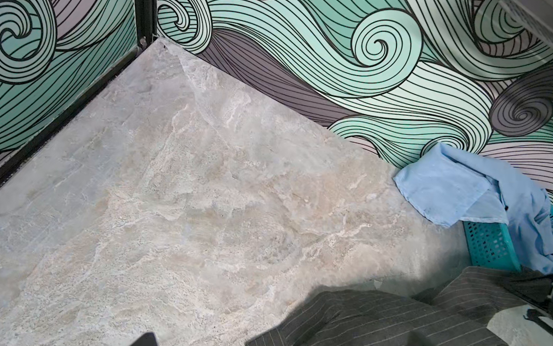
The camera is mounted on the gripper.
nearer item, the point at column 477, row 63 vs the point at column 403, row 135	The point at column 477, row 63
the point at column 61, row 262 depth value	0.296 meters
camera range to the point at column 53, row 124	0.433 meters
